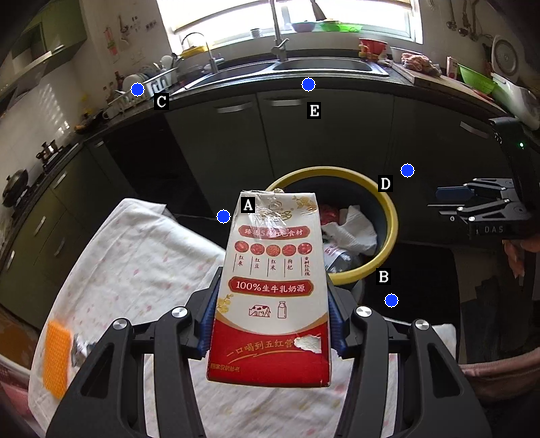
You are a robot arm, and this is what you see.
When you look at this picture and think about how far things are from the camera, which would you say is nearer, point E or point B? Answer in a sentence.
Looking at point E and point B, the camera sits closer to point E.

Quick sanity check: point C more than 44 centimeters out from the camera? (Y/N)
Y

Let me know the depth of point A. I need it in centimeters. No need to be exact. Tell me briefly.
The camera is separated from point A by 114 centimeters.

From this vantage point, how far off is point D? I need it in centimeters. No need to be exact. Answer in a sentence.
The picture puts point D at a depth of 57 centimeters.

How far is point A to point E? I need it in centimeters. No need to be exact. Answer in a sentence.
Measured in 3D, the distance from point A to point E is 83 centimeters.

